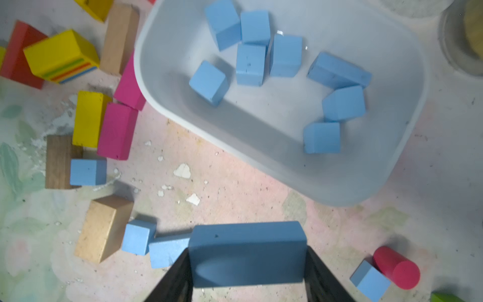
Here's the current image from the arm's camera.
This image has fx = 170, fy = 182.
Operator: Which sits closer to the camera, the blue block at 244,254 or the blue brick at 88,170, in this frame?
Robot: The blue block.
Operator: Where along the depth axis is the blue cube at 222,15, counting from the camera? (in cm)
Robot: 18.5 cm.
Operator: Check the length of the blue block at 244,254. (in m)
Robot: 0.057 m.
